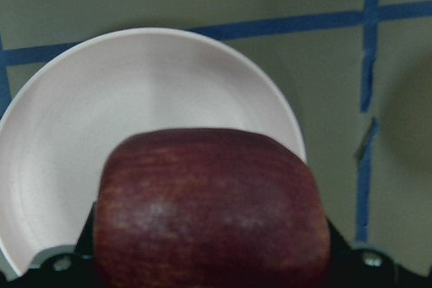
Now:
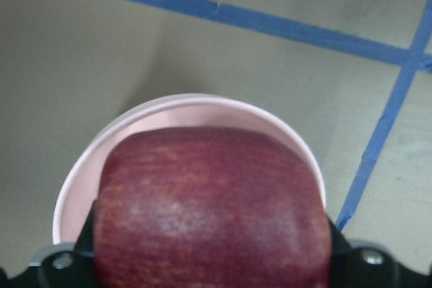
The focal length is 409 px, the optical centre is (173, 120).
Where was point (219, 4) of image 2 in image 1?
out of view
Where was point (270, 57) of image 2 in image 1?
out of view
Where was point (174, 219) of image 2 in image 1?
moved
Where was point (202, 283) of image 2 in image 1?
moved
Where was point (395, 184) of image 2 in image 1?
out of view
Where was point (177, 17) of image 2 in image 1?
out of view
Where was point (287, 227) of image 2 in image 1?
moved
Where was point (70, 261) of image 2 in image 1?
on the gripper
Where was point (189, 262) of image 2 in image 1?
moved
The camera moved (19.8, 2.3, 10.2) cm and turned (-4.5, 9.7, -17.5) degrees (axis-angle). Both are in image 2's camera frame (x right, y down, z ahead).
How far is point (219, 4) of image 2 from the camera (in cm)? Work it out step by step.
Match in image 1: out of view, so can't triangulate
Depth ~ 20.3 cm
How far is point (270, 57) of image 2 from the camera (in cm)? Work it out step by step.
Match in image 1: out of view, so can't triangulate
Depth ~ 21.6 cm
